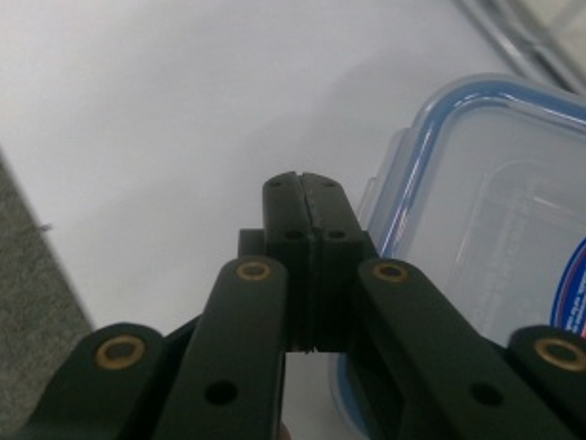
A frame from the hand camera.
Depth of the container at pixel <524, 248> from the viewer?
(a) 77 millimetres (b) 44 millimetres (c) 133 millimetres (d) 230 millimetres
c
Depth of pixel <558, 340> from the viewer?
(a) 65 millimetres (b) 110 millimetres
a
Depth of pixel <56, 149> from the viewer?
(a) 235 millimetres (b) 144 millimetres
b
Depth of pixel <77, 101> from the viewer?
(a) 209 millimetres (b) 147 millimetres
b
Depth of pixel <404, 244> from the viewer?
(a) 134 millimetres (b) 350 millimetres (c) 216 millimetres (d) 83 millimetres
a
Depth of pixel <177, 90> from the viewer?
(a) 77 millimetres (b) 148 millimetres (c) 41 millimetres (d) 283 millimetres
b
